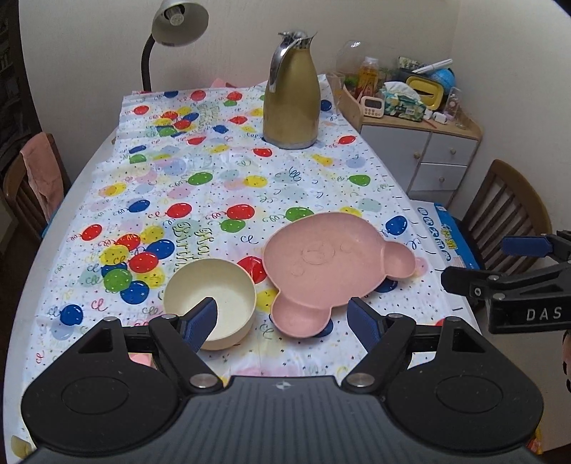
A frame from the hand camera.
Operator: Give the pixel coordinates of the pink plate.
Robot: (329, 258)
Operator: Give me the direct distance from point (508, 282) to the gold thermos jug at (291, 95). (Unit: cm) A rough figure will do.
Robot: 54 centimeters.
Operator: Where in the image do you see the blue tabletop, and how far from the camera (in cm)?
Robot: I can't see the blue tabletop here.
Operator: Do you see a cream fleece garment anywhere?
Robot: No.
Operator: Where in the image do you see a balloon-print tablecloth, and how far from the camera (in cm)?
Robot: (221, 167), 55 centimeters
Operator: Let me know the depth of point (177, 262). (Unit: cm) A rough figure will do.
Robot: 39 centimeters.
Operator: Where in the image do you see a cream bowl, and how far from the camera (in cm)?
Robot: (231, 297), 34 centimeters
